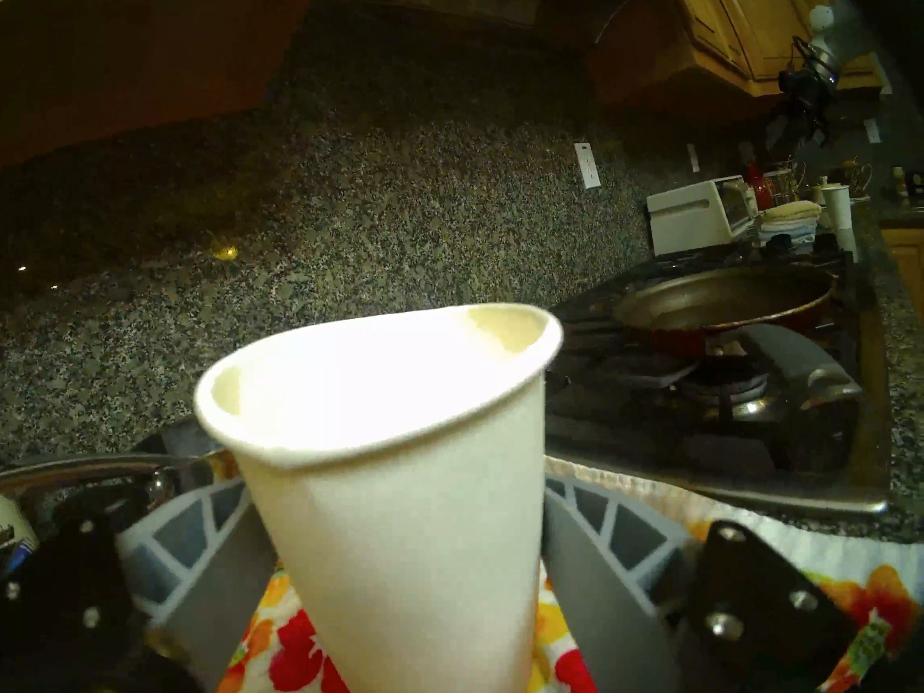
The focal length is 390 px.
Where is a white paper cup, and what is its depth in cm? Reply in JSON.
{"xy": [384, 438], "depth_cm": 5.6}
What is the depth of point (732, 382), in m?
0.266
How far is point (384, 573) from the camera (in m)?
0.067
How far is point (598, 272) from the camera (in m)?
0.924
